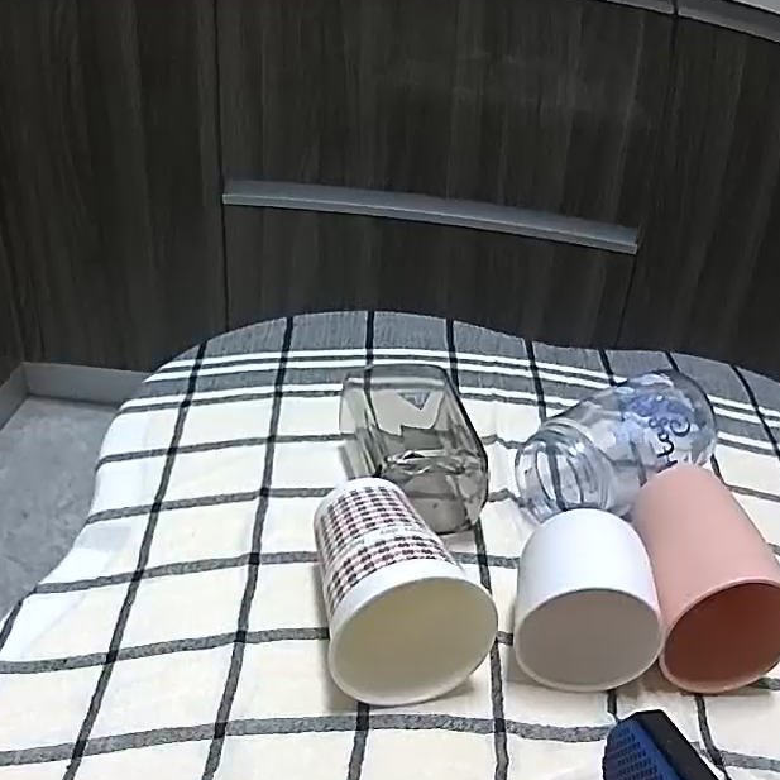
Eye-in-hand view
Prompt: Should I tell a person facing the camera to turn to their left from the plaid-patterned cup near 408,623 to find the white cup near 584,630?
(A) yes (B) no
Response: (A) yes

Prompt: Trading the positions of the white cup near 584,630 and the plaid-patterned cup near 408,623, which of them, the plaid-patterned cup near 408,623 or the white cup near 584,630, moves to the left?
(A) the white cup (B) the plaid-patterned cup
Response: (A) the white cup

